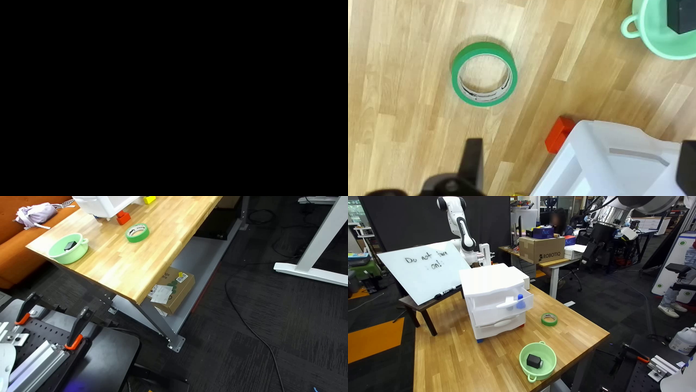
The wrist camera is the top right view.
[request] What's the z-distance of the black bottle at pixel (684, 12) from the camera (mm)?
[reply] roughly 520mm
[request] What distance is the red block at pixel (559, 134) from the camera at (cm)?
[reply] roughly 62.4cm
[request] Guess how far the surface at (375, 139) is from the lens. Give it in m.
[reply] roughly 0.608m
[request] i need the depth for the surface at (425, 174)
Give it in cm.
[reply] roughly 66.4cm
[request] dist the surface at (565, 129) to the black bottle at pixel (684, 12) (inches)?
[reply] roughly 10.1in
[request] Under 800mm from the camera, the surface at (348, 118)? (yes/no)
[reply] yes
